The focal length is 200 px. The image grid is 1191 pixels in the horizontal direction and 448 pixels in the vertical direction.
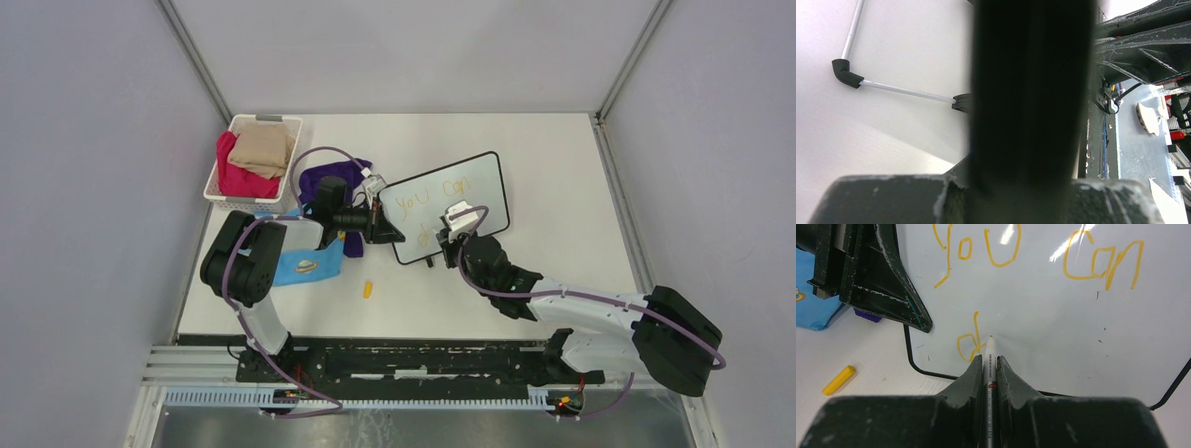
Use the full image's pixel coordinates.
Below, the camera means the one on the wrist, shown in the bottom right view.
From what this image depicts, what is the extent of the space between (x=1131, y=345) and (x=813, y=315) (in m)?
0.411

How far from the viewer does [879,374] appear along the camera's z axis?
0.274 metres

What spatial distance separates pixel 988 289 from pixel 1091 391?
0.173m

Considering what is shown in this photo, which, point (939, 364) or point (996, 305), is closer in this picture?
point (996, 305)

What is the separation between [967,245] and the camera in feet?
0.607

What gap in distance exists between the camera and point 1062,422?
0.032m

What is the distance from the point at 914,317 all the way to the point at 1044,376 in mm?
164

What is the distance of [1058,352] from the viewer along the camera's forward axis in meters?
0.225

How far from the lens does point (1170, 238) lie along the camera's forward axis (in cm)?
16.2

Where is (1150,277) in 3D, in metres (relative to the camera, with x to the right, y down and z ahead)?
(0.140, -0.052, 0.177)

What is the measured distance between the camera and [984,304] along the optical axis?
211 mm

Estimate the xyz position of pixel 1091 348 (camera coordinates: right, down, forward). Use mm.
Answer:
(107, 13, 217)

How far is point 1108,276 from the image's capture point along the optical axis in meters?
0.181

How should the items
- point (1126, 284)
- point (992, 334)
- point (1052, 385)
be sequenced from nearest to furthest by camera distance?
point (1126, 284) < point (992, 334) < point (1052, 385)

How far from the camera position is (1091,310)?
0.197 meters

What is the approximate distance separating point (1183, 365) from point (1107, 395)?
0.267 ft

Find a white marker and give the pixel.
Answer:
[990, 348]

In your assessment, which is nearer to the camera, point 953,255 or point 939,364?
point 953,255
